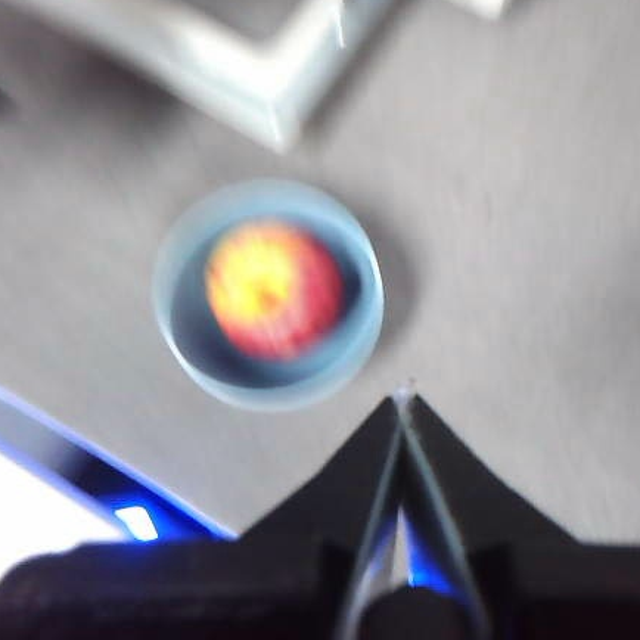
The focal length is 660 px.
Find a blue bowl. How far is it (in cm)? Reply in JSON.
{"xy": [244, 381], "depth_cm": 37.1}
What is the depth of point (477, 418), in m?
0.41
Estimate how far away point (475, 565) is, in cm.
7.0
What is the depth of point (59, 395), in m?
0.40
